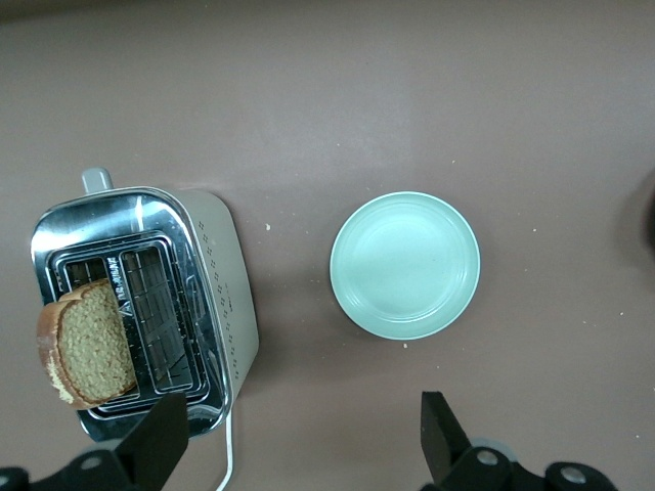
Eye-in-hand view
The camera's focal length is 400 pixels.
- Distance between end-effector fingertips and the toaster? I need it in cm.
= 25.4
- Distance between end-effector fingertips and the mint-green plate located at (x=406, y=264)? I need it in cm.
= 39.7
